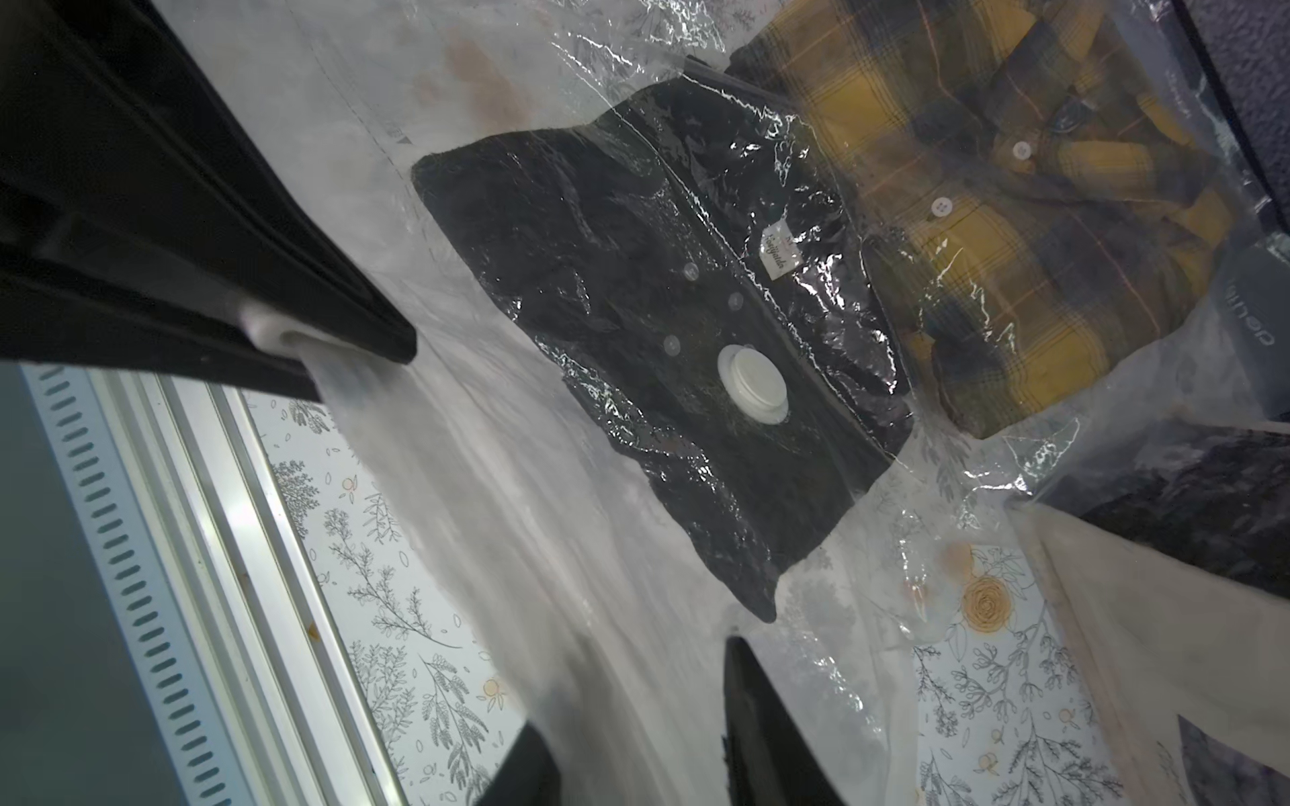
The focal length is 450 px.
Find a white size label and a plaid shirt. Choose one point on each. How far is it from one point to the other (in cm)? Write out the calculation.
White size label: at (781, 258), depth ~ 29.8 cm
Plaid shirt: at (1045, 216), depth ~ 29.7 cm
Difference in the image plane ~ 17.5 cm
Depth difference = 29.8 - 29.7 = 0.1 cm
Distance = sqrt(difference in the image plane**2 + depth difference**2) = sqrt(17.5**2 + 0.1**2) = 17.5 cm
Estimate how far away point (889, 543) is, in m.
0.340
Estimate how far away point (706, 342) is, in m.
0.278
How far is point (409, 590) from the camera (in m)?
0.323
